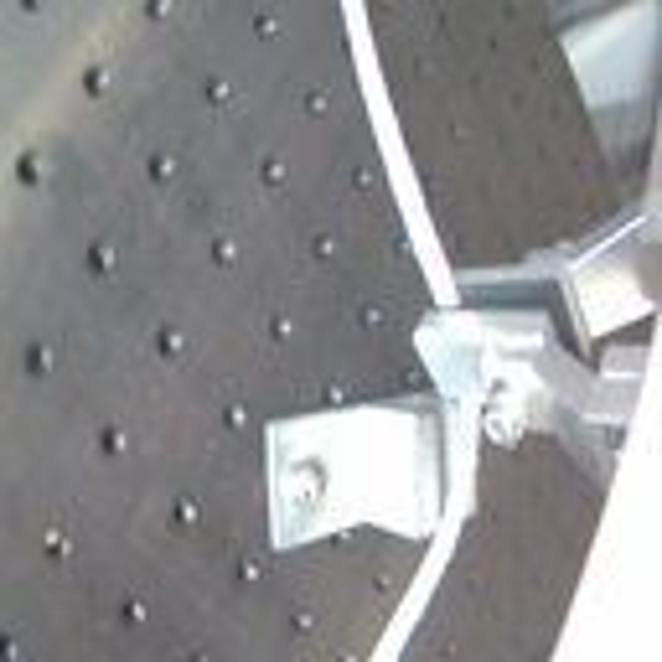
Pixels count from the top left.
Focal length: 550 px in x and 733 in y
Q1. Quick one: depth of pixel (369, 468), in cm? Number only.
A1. 17.5

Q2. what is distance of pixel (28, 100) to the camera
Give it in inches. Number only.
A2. 4.7

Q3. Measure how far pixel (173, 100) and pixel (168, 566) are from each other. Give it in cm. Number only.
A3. 9.5

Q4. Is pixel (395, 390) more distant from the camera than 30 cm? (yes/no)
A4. No.

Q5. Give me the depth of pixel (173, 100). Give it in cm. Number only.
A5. 14.2

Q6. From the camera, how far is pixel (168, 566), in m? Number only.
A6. 0.140

